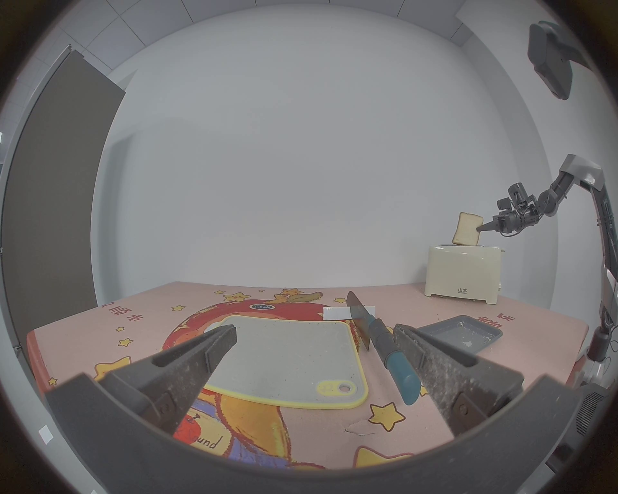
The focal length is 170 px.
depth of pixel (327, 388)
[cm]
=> 15.4 centimetres
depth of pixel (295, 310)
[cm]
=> 39.6 centimetres
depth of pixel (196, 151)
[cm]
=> 56.8 centimetres
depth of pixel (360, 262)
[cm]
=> 59.5 centimetres
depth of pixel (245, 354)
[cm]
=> 21.3 centimetres
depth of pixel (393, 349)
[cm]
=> 14.2 centimetres
